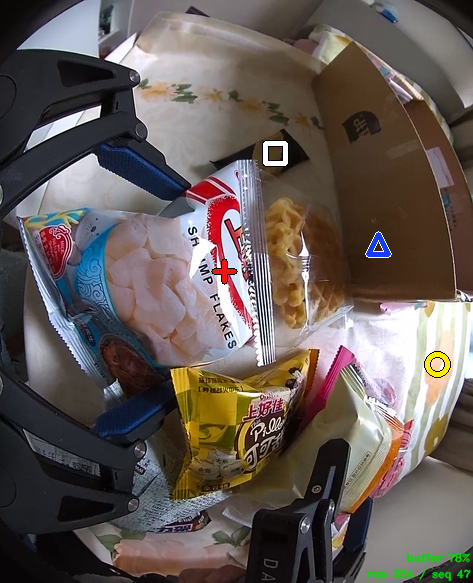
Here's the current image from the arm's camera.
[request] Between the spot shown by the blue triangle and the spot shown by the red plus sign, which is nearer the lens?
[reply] Should be the spot shown by the red plus sign.
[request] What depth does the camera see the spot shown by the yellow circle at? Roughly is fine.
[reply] The spot shown by the yellow circle sits about 55 centimetres away.
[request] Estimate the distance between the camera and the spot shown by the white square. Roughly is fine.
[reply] Approximately 17 centimetres.
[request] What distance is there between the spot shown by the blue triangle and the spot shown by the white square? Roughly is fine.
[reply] Approximately 11 centimetres.
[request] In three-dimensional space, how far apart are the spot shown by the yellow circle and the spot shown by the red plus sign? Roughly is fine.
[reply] Roughly 85 centimetres in a straight line.
